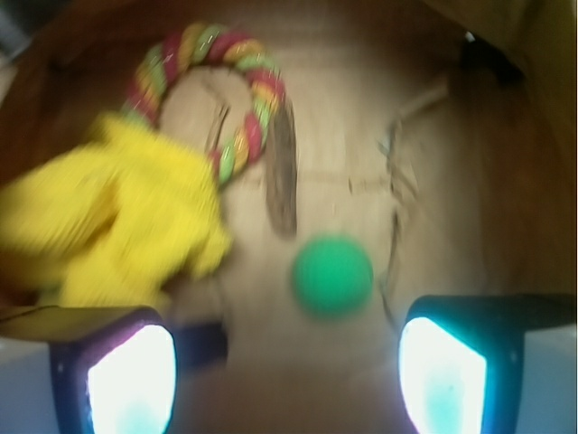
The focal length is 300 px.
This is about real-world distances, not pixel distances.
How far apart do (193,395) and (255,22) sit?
214mm

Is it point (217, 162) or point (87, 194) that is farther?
point (217, 162)

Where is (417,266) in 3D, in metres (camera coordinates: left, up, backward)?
(-0.083, -0.026, -0.170)

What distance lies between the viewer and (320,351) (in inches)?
6.64

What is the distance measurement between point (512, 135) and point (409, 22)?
8.6 centimetres

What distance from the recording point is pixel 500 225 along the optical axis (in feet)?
0.529

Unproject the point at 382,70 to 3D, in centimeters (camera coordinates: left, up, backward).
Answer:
(-6.4, 8.9, -17.1)

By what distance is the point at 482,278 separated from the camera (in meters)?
0.166

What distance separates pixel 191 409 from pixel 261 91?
7.16 inches

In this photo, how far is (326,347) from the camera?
16.9 cm

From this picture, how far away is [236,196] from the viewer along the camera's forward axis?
0.555 feet

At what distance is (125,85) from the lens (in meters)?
0.168

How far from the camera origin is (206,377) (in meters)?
0.166

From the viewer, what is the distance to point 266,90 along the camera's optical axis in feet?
0.521

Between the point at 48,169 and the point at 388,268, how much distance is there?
16.9 centimetres

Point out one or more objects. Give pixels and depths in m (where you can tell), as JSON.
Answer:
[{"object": "wood chip", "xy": [282, 171], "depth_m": 0.162}, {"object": "crumpled yellow cloth", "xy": [117, 218], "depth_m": 0.111}, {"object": "green ball", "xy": [332, 275], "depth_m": 0.143}, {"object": "red-yellow-green rope ring", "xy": [211, 89]}]

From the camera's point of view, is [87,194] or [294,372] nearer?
[87,194]
